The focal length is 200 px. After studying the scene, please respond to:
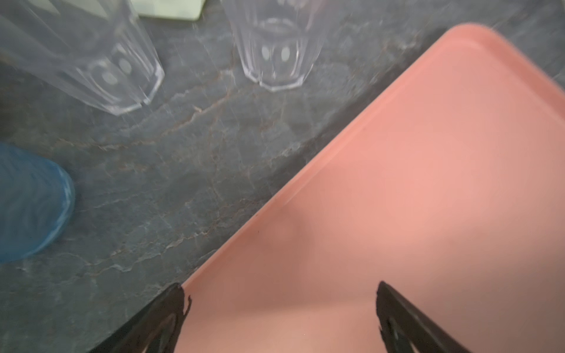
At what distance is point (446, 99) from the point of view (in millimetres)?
172

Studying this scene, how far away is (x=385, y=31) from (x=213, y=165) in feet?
0.639

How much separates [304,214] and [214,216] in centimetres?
6.5

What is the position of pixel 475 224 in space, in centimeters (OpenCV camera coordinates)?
(14.8, 3.2, 15.0)

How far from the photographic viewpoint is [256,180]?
15.0 centimetres

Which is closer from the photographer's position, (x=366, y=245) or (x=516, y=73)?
(x=366, y=245)

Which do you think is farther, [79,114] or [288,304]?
[79,114]

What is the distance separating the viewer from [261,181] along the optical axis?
0.150 m

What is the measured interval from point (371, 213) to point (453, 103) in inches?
4.74

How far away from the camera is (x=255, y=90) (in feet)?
0.542

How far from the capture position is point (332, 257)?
140 millimetres

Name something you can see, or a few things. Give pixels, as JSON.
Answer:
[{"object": "blue glass", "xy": [30, 201]}]

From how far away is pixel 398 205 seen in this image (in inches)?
5.89

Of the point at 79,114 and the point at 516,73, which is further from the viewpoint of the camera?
the point at 516,73

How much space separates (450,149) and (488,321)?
0.118 metres

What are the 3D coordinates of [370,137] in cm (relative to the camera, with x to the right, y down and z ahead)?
(7.2, -3.1, 15.9)

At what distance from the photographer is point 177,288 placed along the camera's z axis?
9.0 cm

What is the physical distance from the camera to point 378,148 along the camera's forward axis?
0.518 ft
